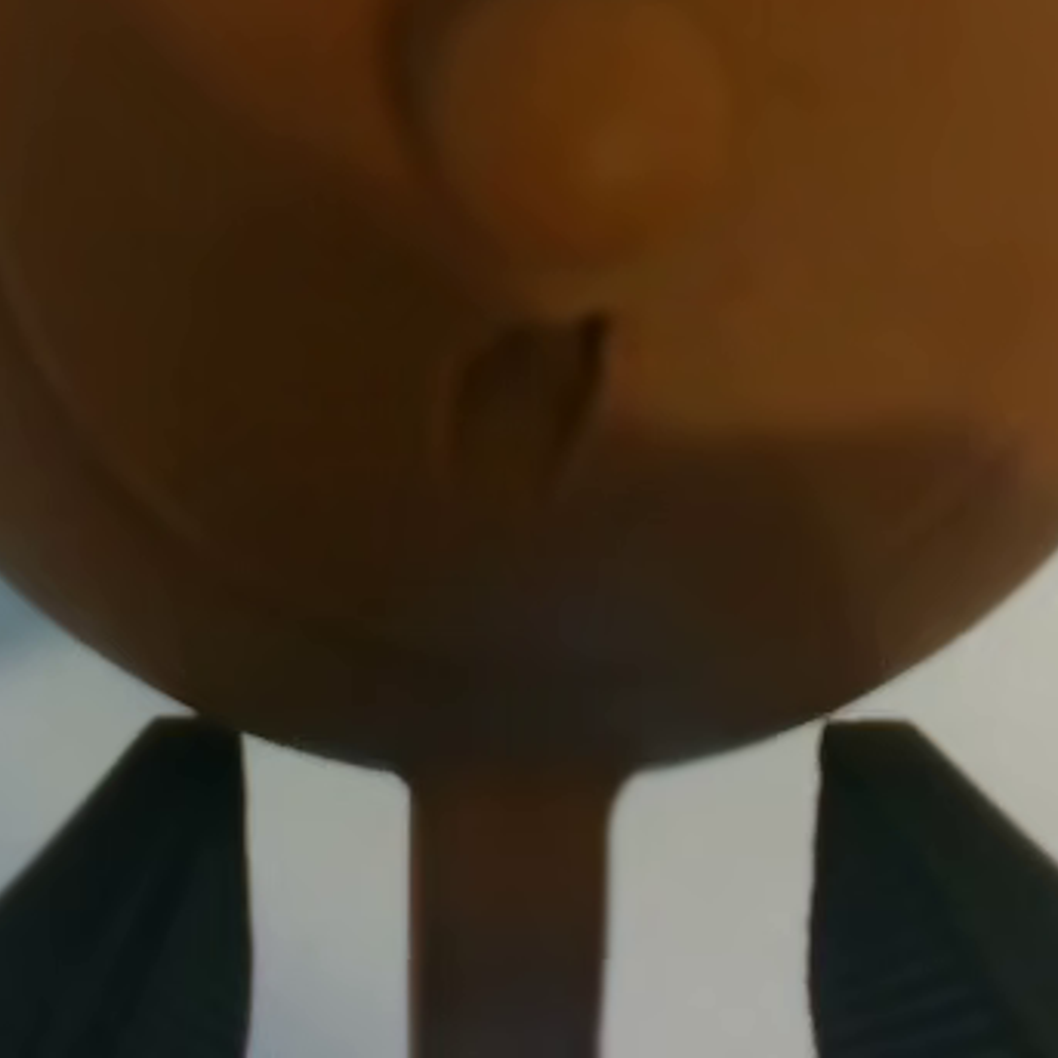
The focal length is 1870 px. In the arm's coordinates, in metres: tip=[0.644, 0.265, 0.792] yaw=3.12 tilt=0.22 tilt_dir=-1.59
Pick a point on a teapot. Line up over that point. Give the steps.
Teapot: at (513, 134)
Going straight down, the gripper lands at: (547, 783)
Gap right in the picture ≈ -0.002 m
Gap up in the picture ≈ 0.046 m
Picture right, in the arm's axes = (cos(yaw), sin(yaw)) = (cos(3.12), sin(3.12)) = (-1.000, 0.022)
Picture up, in the arm's axes = (-sin(yaw), cos(yaw)) = (-0.022, -1.000)
Move = gap right × picture right + gap up × picture up = -0.002 × (-1.000, 0.022) + 0.046 × (-0.022, -1.000) = (0.001, -0.046) m
New position = tip + move = (0.644, 0.265) + (0.001, -0.046) = (0.645, 0.219) m
Distance to move = √(0.001² + (-0.046)²) = 0.046 m
Already lined up (within 0.02 m)? 0.046 ≥ 0.02, so no
